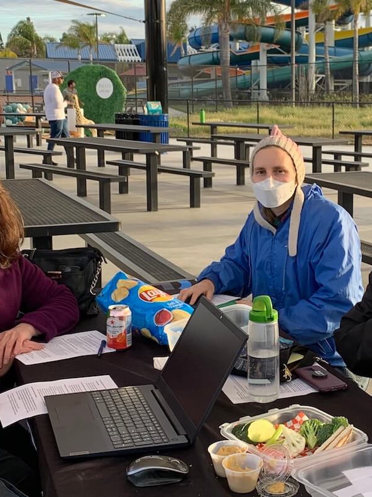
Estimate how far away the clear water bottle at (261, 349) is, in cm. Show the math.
Opposite edges: (263, 295), (263, 402)
Actual size ~ 29.7 cm
Size in pixels = 402 - 295 = 107 px
Focal length ~ 780 px
Depth = focal length * actual size / size in pixels = 780 * 29.7 / 107 = 216.5 cm
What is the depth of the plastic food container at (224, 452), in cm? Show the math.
Opposite edges: (207, 451), (247, 451)
Actual size ~ 9.0 cm
Size in pixels = 247 - 207 = 40 px
Depth = focal length * actual size / size in pixels = 780 * 9.0 / 40 = 175.5 cm
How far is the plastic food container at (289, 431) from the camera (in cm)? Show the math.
Opposite edges: (220, 426), (368, 439)
Actual size ~ 37.3 cm
Size in pixels = sqrt((368 - 220)**2 + (439 - 426)**2) = 149 px
Depth = focal length * actual size / size in pixels = 780 * 37.3 / 149 = 195.3 cm
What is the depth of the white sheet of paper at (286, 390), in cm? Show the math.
Opposite edges: (222, 387), (316, 392)
Actual size ~ 26.7 cm
Size in pixels = sqrt((316 - 222)**2 + (392 - 387)**2) = 94 px
Depth = focal length * actual size / size in pixels = 780 * 26.7 / 94 = 221.6 cm
